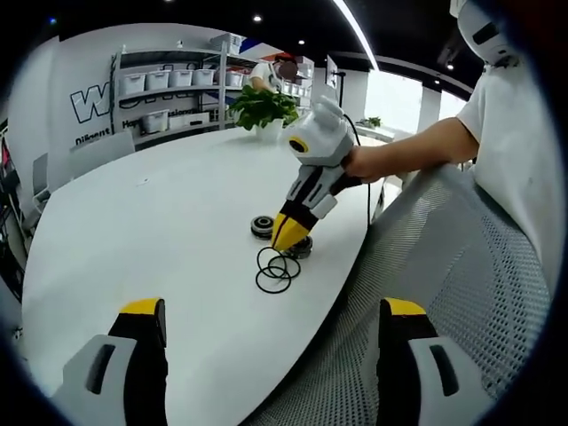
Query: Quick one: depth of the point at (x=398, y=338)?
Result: 0.059 m
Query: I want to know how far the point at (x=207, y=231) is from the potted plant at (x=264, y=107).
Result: 0.734 m
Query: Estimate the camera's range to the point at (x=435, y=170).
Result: 0.239 m
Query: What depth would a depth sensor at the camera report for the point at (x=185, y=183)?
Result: 0.456 m
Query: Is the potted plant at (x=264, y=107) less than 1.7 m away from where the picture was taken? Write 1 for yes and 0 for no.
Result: 1
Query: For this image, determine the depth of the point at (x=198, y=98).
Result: 2.346 m
